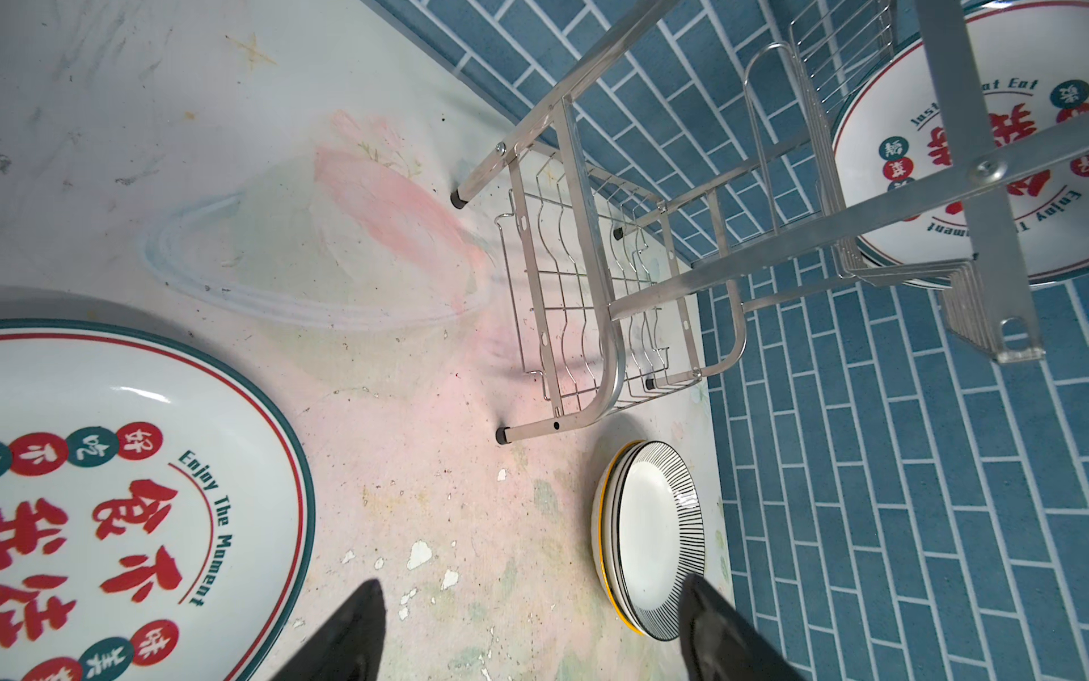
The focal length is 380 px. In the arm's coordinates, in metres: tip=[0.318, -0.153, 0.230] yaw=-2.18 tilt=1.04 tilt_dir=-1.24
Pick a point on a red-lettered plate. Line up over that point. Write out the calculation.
Red-lettered plate: pixel (148, 501)
Going straight down, the gripper lands at: (298, 528)
Error right in the picture ≈ -0.069 m
Error up in the picture ≈ 0.015 m
Picture right, in the arm's axes = (cos(yaw), sin(yaw)) = (cos(-2.18), sin(-2.18)) = (-0.572, -0.820)
Picture up, in the arm's axes = (-sin(yaw), cos(yaw)) = (0.820, -0.572)
Move = error right × picture right + error up × picture up = -0.069 × (-0.572, -0.820) + 0.015 × (0.820, -0.572) = (0.052, 0.048) m
Target = tip + move = (0.318, -0.153) + (0.052, 0.048) = (0.370, -0.105) m
Length of the move = √(0.052² + 0.048²) = 0.071 m
Lined up to begin with (within 0.02 m)? 0.071 ≥ 0.02, so no
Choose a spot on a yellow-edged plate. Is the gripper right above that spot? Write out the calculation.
Yellow-edged plate: pixel (606, 560)
Going straight down, the gripper lands at: (298, 528)
Error right in the picture ≈ 0.282 m
Error up in the picture ≈ -0.044 m
Picture right, in the arm's axes = (cos(yaw), sin(yaw)) = (cos(-2.18), sin(-2.18)) = (-0.572, -0.820)
Picture up, in the arm's axes = (-sin(yaw), cos(yaw)) = (0.820, -0.572)
Move = error right × picture right + error up × picture up = 0.282 × (-0.572, -0.820) + (-0.044) × (0.820, -0.572) = (-0.197, -0.206) m
Target = tip + move = (0.318, -0.153) + (-0.197, -0.206) = (0.121, -0.359) m
Length of the move = √((-0.197)² + (-0.206)²) = 0.285 m
Lined up (within 0.02 m)? 0.285 ≥ 0.02, so no
